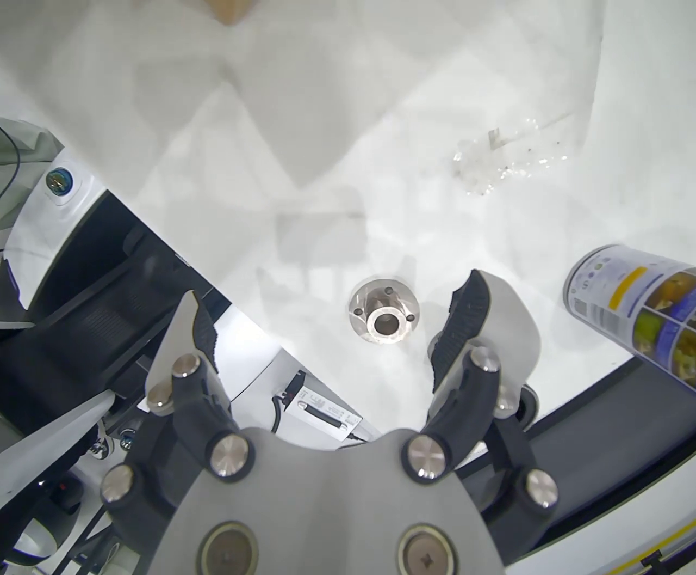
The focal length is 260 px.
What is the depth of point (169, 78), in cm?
17.5
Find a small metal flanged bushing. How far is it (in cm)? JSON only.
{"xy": [383, 310], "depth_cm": 19.6}
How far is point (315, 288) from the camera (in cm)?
21.6
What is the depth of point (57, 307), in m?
0.524
